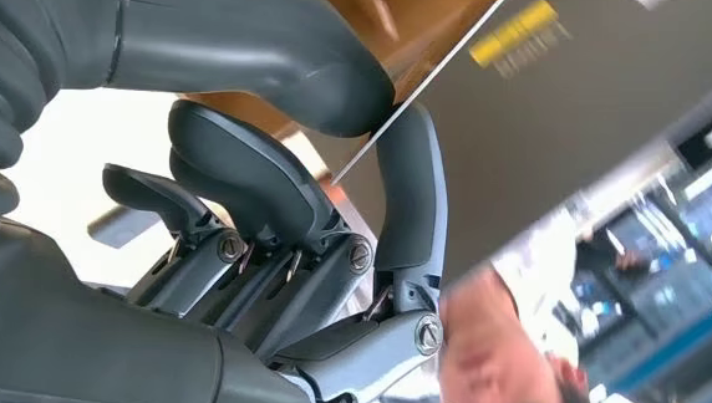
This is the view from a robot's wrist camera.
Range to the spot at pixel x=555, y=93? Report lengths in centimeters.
39.5

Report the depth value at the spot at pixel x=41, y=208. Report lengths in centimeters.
46.0

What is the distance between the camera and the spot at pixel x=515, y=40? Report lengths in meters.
0.426

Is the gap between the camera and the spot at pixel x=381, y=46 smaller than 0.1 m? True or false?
False

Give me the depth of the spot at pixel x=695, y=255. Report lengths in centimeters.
407.0

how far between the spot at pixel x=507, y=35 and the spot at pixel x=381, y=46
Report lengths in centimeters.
18.0

